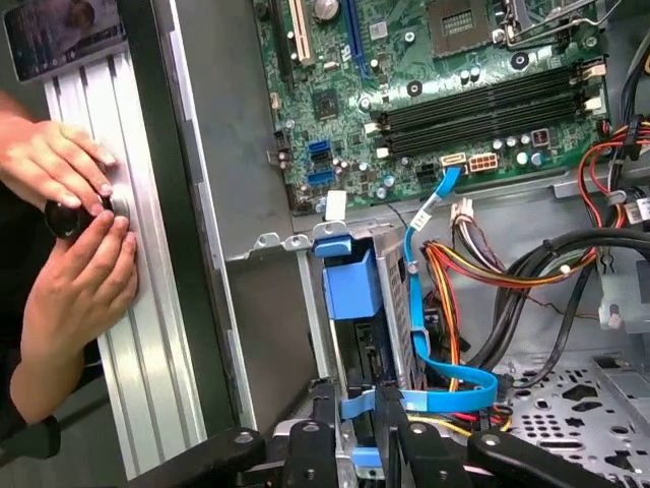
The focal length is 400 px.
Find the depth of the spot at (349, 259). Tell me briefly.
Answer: Estimated at 20.0 cm.
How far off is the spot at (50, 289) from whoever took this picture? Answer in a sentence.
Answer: The spot at (50, 289) sits about 39.5 cm away.
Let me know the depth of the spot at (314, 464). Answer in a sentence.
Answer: I'd say 9.2 cm.
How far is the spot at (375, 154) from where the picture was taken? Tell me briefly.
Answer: Looks like 32.5 cm.
